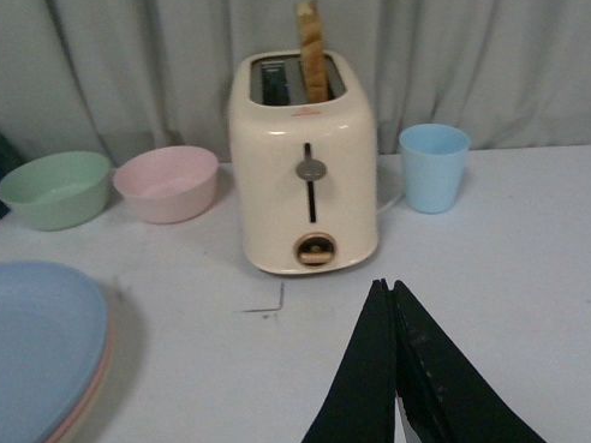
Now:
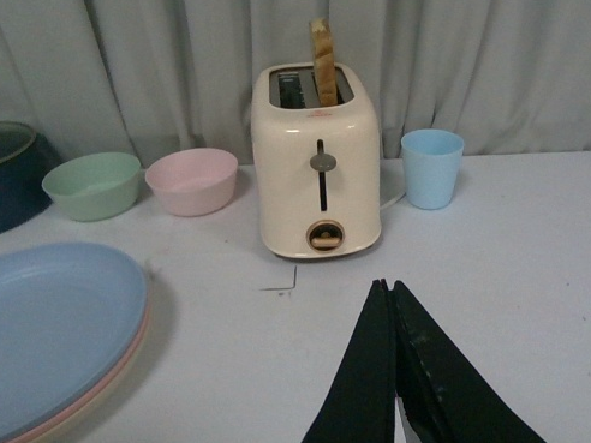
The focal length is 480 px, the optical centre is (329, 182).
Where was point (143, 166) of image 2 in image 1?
[115, 164]
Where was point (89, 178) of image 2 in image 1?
[54, 180]
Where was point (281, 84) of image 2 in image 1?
[264, 75]
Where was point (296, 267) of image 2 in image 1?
[283, 283]
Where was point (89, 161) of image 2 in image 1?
[53, 161]
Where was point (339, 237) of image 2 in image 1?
[330, 251]
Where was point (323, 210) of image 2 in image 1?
[312, 222]
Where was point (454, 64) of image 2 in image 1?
[457, 51]
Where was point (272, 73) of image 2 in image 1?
[253, 63]
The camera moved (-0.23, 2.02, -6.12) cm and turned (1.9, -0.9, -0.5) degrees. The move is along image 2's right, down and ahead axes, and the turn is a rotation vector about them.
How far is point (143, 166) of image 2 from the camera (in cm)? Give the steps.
In image 1: (115, 164)
Lens distortion: small
Without the rotation = (115, 164) rotated by (-1.9, 0.9, 0.5) degrees = (124, 178)
Shift in x = 124 - 143 = -19 px
Pixels from centre = 124 - 329 = -205 px
Depth = (focal length × move right - pixels from centre × move ahead) / shift = (480 × (-0.23) - (-205) × (-6.12)) / (-19) = (-110.4 - 1254.6) / (-19) = -1365 / (-19) = 71.8 cm
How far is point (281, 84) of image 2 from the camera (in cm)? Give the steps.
In image 1: (264, 75)
Lens distortion: small
Without the rotation = (264, 75) rotated by (-1.9, 0.9, 0.5) degrees = (273, 91)
Shift in x = 273 - 281 = -8 px, too small to triangulate
Estimated depth ≈ 56.2 cm
